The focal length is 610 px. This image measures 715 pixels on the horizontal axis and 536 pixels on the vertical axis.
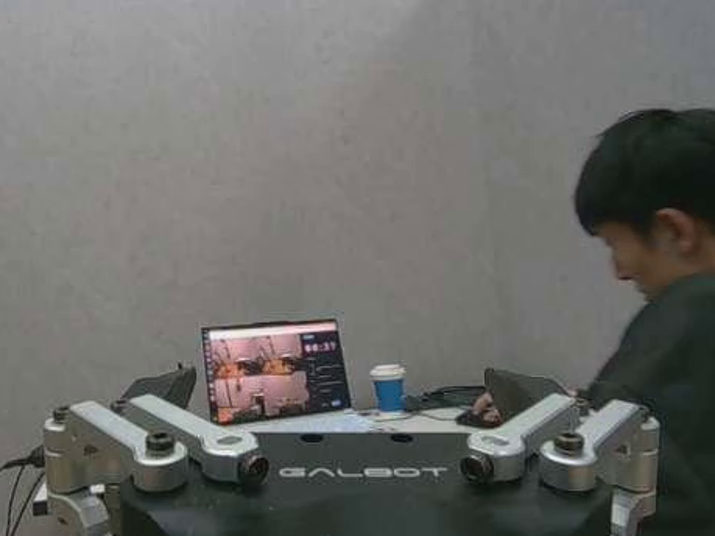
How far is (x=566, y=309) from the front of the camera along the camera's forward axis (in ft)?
5.367

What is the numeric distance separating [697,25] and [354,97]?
2.931 ft

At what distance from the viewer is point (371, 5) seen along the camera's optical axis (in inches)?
73.20

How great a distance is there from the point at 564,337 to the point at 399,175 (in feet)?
2.119

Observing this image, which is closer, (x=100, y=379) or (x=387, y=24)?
(x=100, y=379)

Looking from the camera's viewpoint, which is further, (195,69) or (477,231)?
(477,231)

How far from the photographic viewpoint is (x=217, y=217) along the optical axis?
5.338 feet

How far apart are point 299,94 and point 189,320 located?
2.355ft

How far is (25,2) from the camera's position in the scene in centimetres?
149.9

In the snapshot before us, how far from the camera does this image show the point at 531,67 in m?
1.702

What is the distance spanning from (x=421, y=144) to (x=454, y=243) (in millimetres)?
320

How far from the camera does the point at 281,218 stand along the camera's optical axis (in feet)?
5.541

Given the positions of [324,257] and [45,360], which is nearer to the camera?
[45,360]

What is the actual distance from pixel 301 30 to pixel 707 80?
1.067m

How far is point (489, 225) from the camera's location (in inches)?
75.81

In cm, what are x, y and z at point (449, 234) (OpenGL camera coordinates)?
(27.6, 10.4, -187.2)

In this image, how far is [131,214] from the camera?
5.081ft

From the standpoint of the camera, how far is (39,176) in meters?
1.476

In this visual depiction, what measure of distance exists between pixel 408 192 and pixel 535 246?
392mm

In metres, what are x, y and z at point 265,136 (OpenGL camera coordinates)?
(-0.260, 0.373, -1.697)

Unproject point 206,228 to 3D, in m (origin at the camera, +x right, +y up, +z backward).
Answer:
(-0.406, 0.108, -1.614)
